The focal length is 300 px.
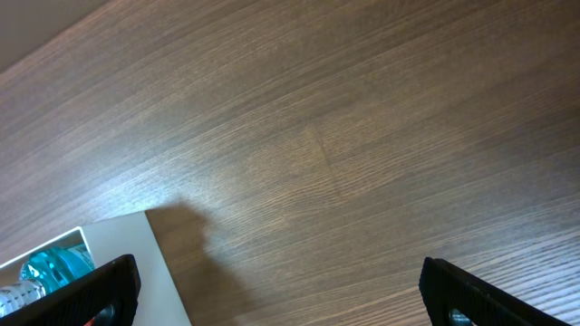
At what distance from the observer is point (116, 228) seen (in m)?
0.340

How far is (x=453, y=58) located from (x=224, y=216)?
1.081 ft

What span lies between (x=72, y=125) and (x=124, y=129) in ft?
0.287

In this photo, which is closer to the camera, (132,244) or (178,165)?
(132,244)

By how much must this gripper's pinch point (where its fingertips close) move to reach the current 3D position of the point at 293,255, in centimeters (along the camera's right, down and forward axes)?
(0.7, 8.0, 26.5)

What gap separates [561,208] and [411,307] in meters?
0.188

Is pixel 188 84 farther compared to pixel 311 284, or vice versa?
pixel 188 84

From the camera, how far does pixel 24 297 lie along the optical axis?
0.804 ft

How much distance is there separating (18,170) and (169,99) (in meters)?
0.273

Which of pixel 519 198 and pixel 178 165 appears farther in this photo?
pixel 178 165

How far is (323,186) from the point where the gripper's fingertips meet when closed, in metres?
0.262

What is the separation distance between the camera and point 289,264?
1.181 ft

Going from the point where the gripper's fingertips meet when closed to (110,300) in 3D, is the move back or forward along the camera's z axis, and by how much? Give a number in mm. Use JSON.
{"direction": "back", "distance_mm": 18}

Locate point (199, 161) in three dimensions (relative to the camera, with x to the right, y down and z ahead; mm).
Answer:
(-114, 0, 385)

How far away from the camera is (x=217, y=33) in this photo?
0.382 metres

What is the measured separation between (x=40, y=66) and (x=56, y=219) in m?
0.230

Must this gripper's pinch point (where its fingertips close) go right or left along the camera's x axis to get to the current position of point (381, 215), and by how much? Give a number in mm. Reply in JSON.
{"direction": "right", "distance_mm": 110}

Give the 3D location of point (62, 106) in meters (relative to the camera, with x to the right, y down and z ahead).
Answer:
(-0.329, -0.082, 0.427)

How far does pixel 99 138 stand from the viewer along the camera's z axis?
1.361ft

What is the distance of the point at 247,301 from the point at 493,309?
0.350m

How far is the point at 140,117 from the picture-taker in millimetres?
402

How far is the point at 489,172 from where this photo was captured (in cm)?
31.8

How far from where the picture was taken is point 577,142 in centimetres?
30.3

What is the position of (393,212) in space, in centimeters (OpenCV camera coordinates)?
(12.2, 5.8, 33.7)

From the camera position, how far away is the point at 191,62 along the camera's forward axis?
0.388 meters
